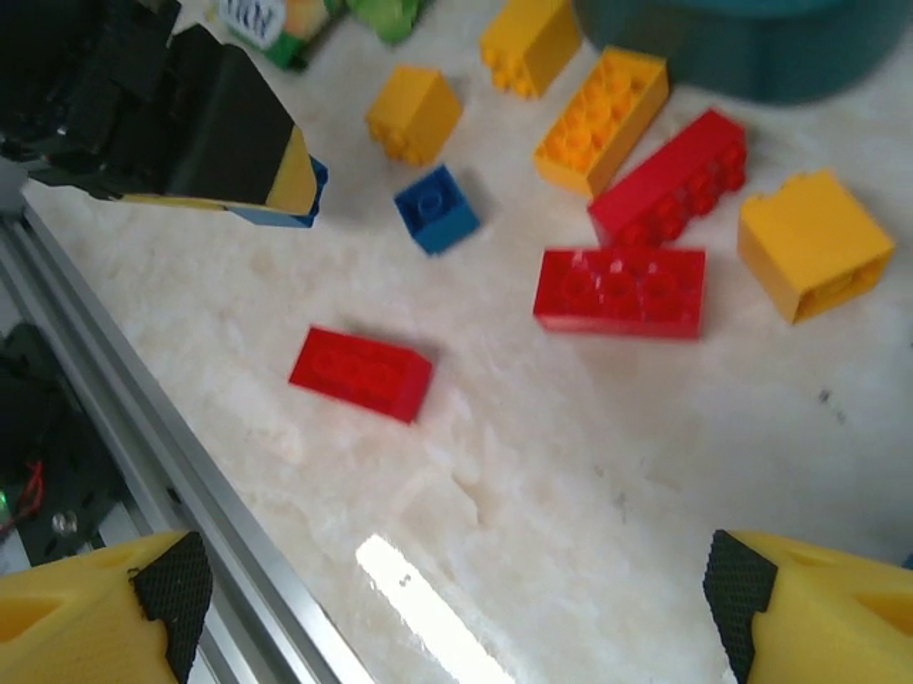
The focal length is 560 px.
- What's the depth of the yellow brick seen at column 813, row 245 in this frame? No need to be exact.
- 19 centimetres
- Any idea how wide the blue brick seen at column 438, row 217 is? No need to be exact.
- 3 centimetres
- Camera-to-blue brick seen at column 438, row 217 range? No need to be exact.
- 28 centimetres
